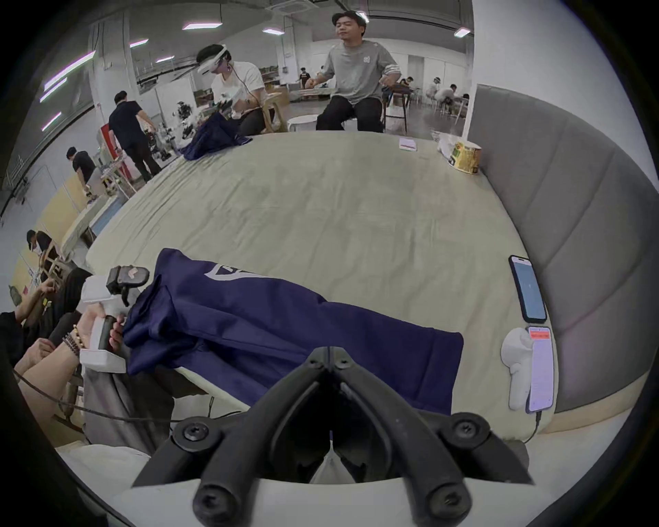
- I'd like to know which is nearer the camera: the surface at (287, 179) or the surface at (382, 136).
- The surface at (287, 179).
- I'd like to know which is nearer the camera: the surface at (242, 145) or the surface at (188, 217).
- The surface at (188, 217).
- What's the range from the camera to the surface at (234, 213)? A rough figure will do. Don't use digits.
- Forty-seven centimetres.
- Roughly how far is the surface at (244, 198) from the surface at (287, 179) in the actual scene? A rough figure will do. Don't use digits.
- Fourteen centimetres.
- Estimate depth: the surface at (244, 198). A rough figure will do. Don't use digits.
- Fifty-one centimetres.
